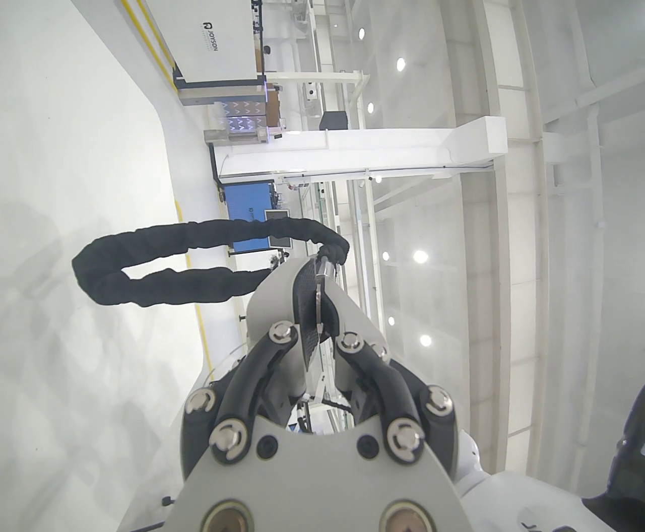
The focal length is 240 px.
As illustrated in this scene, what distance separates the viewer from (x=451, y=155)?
15.428 ft

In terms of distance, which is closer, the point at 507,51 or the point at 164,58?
the point at 164,58

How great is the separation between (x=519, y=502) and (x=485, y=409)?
6945mm

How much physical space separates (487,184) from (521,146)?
0.975 m

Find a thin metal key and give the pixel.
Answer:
(319,302)

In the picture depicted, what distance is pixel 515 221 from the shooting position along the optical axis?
4.583m

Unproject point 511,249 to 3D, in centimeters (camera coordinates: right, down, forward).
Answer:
(380.8, -56.5, 461.6)

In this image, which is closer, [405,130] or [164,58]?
[164,58]

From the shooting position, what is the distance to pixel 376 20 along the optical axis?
6116 millimetres

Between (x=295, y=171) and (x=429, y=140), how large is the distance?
2721mm

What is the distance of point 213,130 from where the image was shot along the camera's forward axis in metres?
3.820

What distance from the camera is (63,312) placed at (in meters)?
0.215

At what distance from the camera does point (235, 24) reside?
6.951 feet

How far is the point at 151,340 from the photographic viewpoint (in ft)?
1.210

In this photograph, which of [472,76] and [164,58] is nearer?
[164,58]

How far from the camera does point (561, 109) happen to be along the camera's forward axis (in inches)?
168.89

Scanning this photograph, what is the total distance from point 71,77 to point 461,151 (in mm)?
5715

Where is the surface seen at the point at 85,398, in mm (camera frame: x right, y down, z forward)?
(-234, 121, 224)
